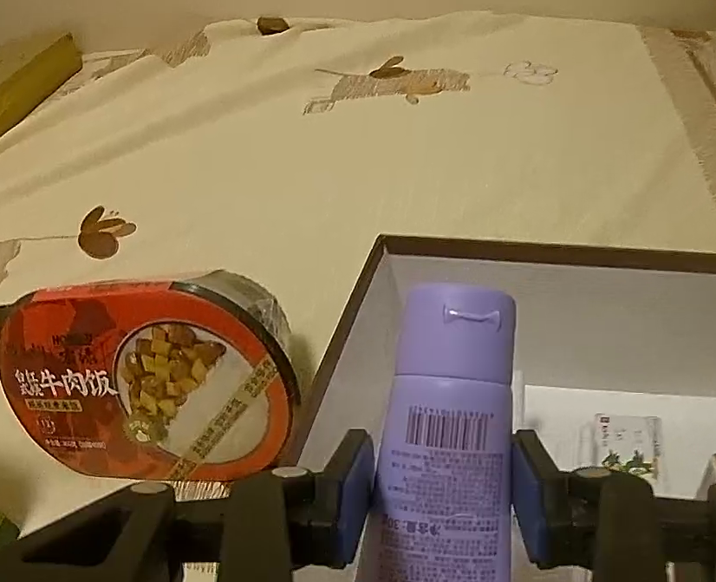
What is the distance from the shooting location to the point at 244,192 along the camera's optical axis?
0.645m

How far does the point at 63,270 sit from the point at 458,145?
419 millimetres

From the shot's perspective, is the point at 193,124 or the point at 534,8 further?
the point at 534,8

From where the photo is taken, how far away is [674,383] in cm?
36.2

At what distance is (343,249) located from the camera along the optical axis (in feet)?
1.811

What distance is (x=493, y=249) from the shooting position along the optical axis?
33.9cm

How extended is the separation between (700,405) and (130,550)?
1.231 ft

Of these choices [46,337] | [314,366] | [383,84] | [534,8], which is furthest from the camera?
[534,8]

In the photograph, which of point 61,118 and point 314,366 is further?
point 61,118

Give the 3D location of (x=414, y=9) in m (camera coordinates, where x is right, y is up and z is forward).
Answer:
(0.077, 0.426, 0.913)

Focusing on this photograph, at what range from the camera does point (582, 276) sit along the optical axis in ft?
1.069

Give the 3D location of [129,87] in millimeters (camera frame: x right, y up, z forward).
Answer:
(-356, 307, 914)

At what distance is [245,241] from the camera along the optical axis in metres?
0.582

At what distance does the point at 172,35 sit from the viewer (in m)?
1.034

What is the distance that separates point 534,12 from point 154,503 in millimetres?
934

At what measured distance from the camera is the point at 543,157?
0.603 m

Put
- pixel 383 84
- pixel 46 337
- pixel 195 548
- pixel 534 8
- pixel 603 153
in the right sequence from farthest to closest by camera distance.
1. pixel 534 8
2. pixel 383 84
3. pixel 603 153
4. pixel 46 337
5. pixel 195 548

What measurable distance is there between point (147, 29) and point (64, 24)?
187 millimetres

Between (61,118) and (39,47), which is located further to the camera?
(39,47)

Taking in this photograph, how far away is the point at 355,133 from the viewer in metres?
0.696

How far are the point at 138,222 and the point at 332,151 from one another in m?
0.216

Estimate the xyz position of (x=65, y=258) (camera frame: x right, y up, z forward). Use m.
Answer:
(-0.302, 0.032, 0.616)

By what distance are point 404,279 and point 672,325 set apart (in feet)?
0.507
